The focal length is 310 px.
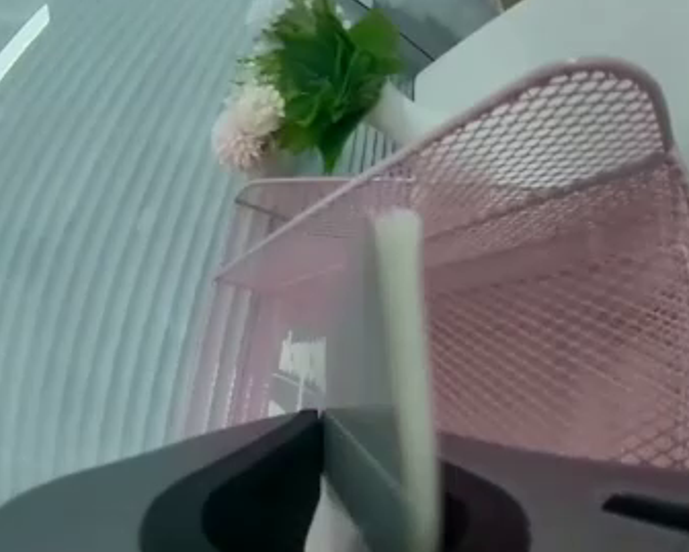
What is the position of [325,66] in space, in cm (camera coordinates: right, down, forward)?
(-1.7, -20.3, 26.4)

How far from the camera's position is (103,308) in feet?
0.842

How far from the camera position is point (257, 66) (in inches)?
10.77

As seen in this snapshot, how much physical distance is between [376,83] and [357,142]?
0.189 metres

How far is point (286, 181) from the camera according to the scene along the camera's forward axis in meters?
0.269

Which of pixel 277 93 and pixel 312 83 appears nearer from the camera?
pixel 277 93

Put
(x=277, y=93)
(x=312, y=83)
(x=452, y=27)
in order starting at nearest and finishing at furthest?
1. (x=277, y=93)
2. (x=312, y=83)
3. (x=452, y=27)

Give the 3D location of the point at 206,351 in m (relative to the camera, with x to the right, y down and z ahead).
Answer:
(-0.148, 0.083, 0.310)

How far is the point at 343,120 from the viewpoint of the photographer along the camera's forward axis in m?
0.262

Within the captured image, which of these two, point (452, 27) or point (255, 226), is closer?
point (255, 226)

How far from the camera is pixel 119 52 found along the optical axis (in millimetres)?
284

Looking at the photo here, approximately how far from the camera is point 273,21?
0.250m

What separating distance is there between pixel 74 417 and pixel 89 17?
0.493 metres

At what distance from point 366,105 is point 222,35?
0.300 m

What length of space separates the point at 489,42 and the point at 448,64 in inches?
4.27

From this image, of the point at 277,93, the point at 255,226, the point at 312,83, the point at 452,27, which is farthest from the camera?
the point at 452,27

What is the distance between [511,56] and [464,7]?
3.630 ft

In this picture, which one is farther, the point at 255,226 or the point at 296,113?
the point at 255,226

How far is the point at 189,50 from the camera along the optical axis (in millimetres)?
342

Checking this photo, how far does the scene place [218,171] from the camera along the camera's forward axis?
352 mm

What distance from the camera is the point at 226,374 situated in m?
0.314

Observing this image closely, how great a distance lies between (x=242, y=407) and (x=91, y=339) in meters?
0.169

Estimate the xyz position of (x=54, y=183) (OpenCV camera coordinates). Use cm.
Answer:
(-29.9, -9.5, 23.7)
